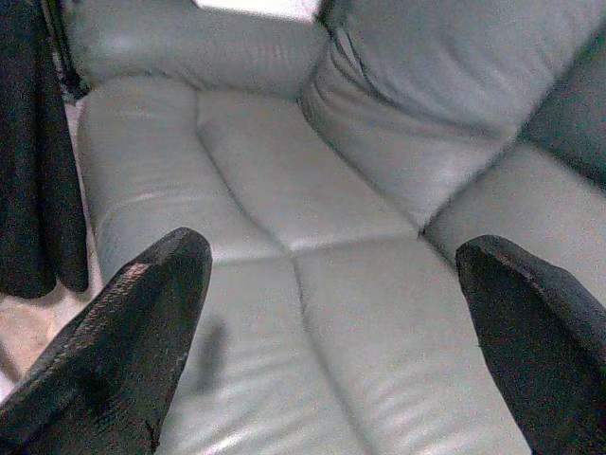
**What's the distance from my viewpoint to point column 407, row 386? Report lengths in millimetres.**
roughly 448 millimetres

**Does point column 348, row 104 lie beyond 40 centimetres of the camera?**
yes

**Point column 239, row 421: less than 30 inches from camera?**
yes

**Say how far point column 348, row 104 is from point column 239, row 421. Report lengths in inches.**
roughly 27.2 inches

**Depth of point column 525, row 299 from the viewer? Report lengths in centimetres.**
roughly 7.5 centimetres

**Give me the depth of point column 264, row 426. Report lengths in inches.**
roughly 14.5 inches

